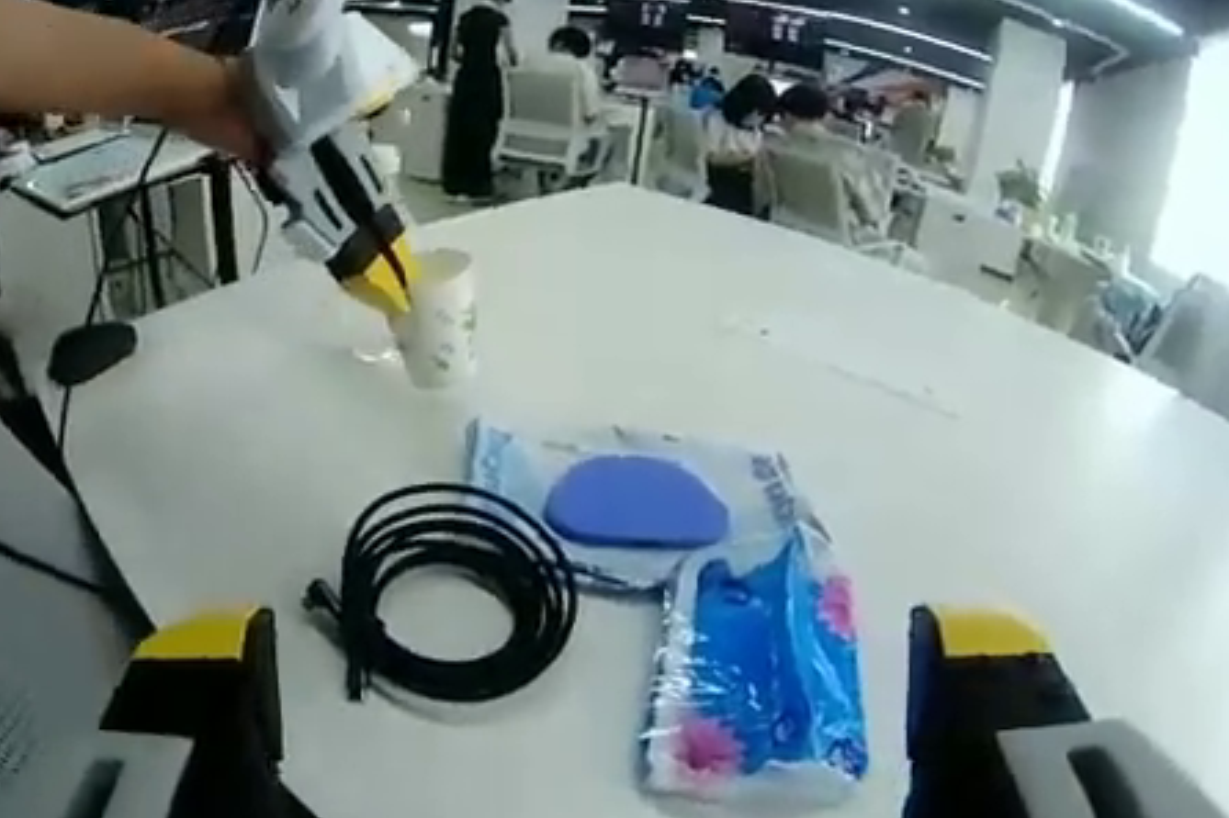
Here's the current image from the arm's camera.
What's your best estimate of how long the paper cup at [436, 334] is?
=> About 95mm
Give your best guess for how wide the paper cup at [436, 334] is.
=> About 54mm
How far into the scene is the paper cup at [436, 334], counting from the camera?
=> About 378mm
